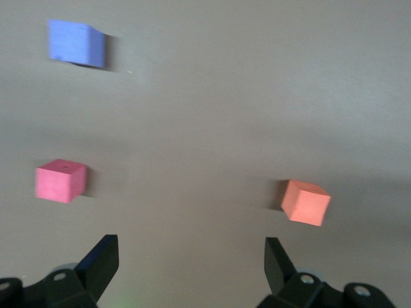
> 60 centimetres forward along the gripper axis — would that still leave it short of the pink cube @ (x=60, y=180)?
no
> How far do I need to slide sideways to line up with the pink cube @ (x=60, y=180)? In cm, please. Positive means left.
+25.8
